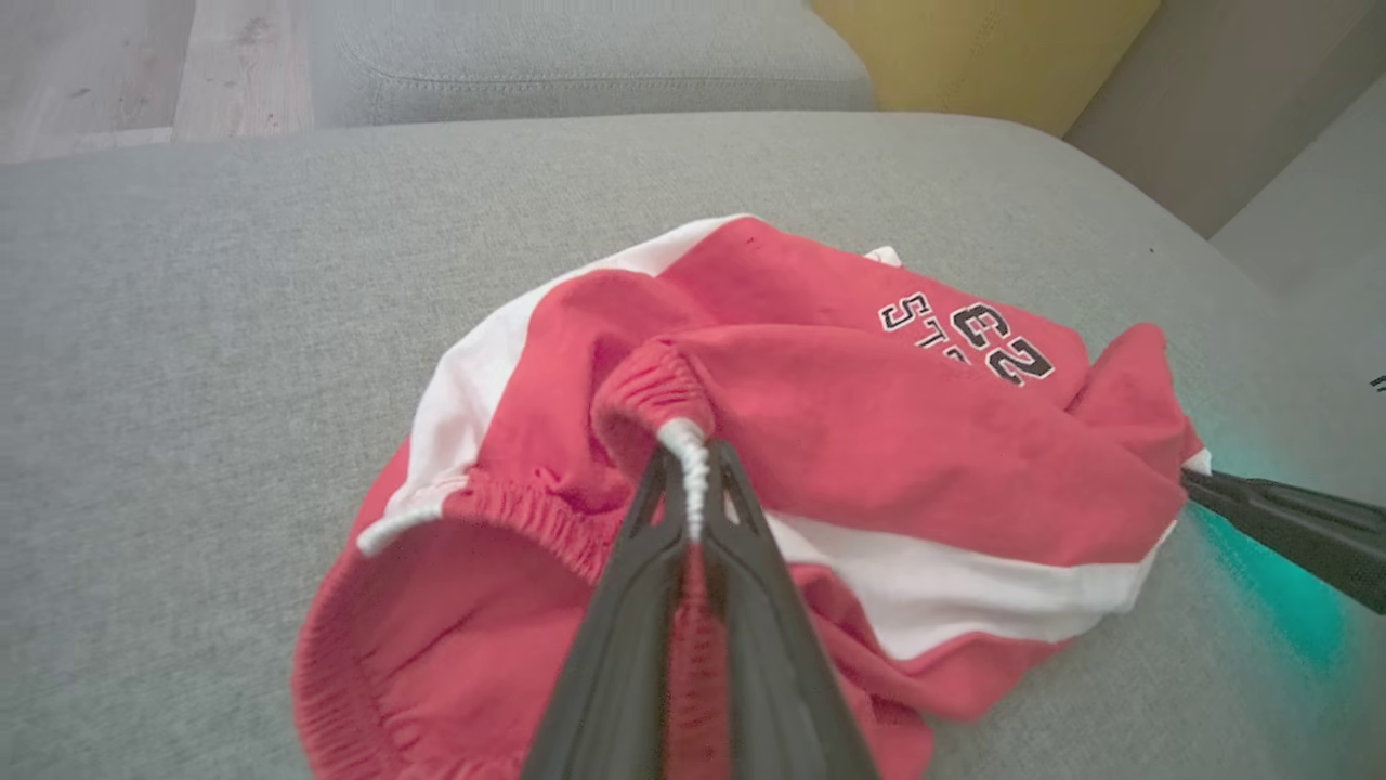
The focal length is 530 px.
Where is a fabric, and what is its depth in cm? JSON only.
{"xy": [420, 61], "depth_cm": 39.5}
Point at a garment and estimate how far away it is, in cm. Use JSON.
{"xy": [965, 462], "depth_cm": 13.6}
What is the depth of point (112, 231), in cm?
19.3
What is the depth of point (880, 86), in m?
0.648
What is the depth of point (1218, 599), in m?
0.203
